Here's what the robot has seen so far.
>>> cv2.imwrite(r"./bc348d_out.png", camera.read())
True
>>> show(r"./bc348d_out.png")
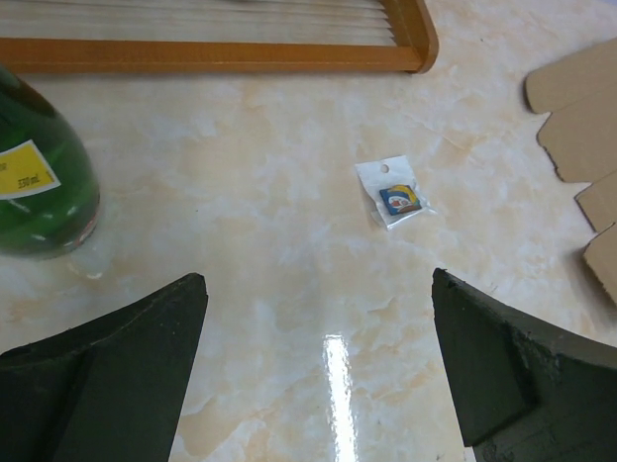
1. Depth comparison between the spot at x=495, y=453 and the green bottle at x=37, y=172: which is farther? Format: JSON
{"answer": "green bottle at x=37, y=172"}
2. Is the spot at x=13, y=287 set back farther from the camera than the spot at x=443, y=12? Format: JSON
{"answer": false}
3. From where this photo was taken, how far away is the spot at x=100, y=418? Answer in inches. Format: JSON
{"answer_in": 3.1}
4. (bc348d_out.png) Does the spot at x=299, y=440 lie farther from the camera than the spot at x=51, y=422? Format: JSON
{"answer": true}
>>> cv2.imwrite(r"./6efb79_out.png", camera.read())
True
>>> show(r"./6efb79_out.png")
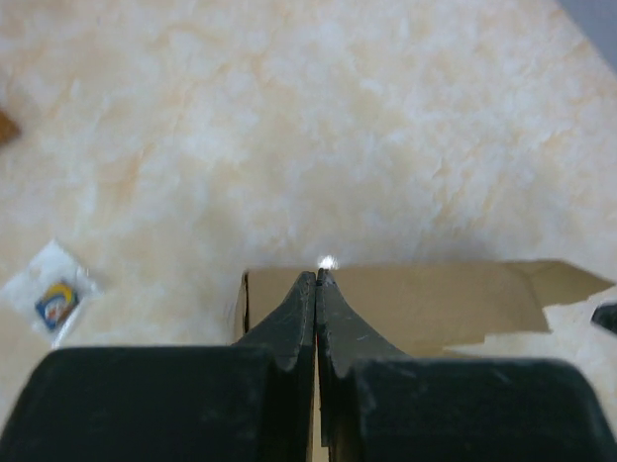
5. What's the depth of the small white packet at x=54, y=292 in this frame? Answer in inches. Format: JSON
{"answer_in": 10.7}
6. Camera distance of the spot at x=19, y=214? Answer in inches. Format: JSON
{"answer_in": 11.3}
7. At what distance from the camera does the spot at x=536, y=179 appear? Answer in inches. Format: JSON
{"answer_in": 15.8}
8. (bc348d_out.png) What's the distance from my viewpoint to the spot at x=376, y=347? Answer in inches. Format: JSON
{"answer_in": 11.2}
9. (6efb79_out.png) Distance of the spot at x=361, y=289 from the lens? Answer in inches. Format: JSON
{"answer_in": 9.3}
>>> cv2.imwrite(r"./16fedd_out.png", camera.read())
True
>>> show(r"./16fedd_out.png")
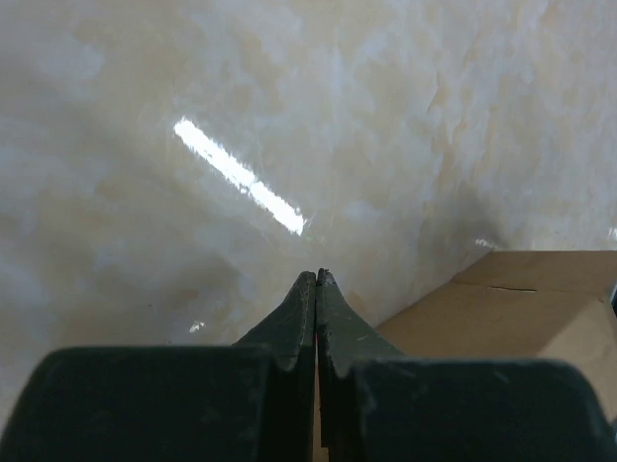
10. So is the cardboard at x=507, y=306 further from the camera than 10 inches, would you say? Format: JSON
{"answer": false}
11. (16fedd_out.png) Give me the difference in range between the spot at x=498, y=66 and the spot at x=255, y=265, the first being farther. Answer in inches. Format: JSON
{"answer_in": 3.4}
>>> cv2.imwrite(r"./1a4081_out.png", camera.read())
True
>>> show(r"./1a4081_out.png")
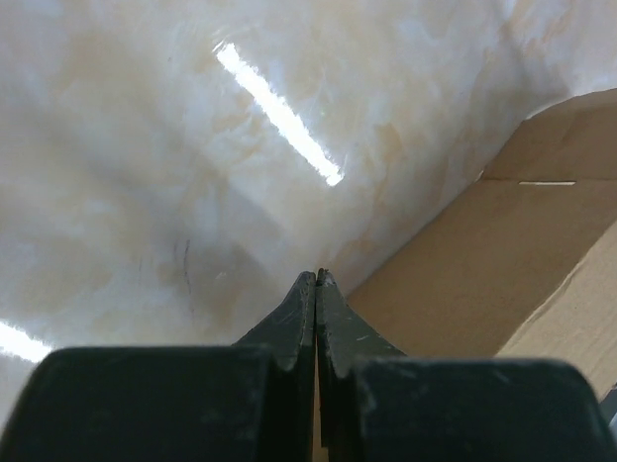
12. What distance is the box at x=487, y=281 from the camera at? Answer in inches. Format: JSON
{"answer_in": 6.0}
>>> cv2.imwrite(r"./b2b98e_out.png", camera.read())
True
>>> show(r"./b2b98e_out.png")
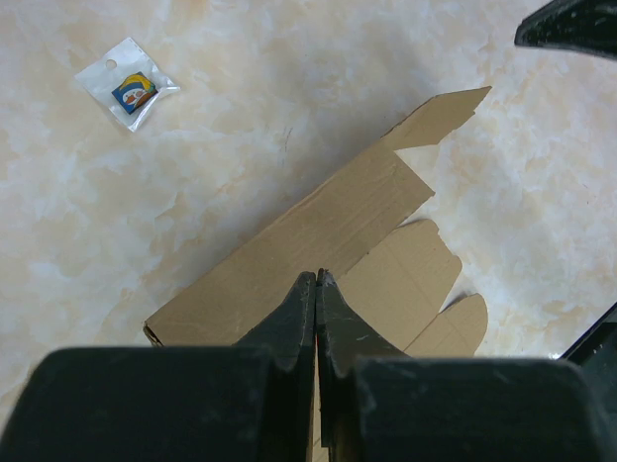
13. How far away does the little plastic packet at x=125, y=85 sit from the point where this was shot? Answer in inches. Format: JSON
{"answer_in": 11.1}
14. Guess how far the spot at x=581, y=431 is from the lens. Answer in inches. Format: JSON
{"answer_in": 1.1}
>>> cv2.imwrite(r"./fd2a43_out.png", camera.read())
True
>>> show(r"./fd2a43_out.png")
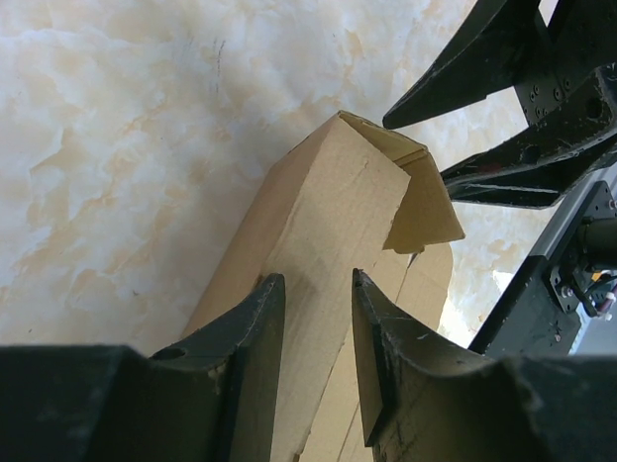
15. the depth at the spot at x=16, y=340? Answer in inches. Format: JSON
{"answer_in": 7.0}
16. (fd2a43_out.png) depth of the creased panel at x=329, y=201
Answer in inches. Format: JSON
{"answer_in": 6.5}
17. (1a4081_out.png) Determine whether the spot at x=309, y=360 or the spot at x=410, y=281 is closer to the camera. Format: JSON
{"answer": "spot at x=309, y=360"}
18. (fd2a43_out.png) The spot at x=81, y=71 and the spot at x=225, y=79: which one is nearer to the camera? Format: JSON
{"answer": "spot at x=81, y=71"}
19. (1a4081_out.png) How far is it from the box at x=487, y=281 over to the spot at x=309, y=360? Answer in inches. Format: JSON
{"answer_in": 4.1}
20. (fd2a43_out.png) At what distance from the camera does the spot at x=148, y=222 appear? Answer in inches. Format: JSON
{"answer_in": 8.3}
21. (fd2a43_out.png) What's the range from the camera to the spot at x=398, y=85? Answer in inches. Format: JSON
{"answer_in": 12.5}
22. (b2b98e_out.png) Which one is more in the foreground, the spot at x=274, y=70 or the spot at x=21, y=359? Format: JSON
{"answer": "spot at x=21, y=359"}
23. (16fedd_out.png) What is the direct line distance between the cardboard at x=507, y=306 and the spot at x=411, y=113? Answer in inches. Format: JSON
{"answer_in": 4.7}
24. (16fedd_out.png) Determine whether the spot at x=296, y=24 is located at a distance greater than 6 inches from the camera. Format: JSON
{"answer": true}
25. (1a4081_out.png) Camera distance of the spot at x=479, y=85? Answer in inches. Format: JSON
{"answer_in": 8.3}
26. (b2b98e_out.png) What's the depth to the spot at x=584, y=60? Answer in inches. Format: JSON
{"answer_in": 17.0}
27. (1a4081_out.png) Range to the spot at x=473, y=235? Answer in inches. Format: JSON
{"answer_in": 7.2}
